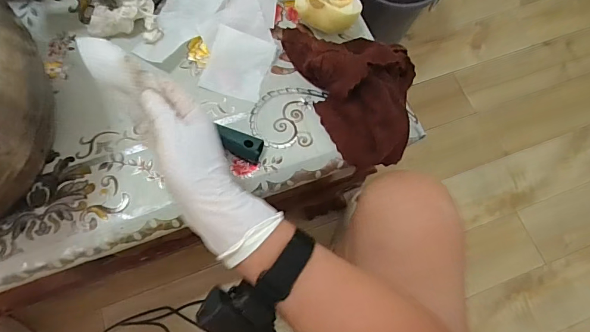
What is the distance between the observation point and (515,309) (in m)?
0.82

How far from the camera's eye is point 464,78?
3.336 feet

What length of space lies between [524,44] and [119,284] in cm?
109.5

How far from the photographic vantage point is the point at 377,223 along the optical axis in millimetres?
375

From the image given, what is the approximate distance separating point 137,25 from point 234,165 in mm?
221

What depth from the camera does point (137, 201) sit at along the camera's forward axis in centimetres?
42.0

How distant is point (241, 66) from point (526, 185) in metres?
0.74

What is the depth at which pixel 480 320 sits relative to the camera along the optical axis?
0.81m

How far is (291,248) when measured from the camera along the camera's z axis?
1.072 feet

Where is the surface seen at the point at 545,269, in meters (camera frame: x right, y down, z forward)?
(0.516, 0.213, 0.836)

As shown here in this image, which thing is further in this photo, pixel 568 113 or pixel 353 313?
pixel 568 113

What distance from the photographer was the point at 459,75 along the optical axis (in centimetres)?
103.0

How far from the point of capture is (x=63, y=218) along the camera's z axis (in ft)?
1.34

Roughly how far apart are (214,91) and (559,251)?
2.688 ft

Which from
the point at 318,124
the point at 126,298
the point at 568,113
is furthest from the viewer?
the point at 568,113

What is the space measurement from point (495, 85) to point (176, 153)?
899 mm

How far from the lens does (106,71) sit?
347 millimetres

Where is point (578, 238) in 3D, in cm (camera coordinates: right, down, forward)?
(59.7, 15.4, 85.5)

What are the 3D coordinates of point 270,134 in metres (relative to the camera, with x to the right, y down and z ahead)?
(-0.028, -0.036, 0.454)

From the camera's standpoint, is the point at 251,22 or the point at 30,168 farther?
the point at 251,22

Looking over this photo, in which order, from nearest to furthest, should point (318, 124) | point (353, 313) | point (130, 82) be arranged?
point (353, 313) → point (130, 82) → point (318, 124)

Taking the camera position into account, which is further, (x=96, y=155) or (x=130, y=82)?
(x=96, y=155)

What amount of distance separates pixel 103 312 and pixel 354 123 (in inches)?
25.70
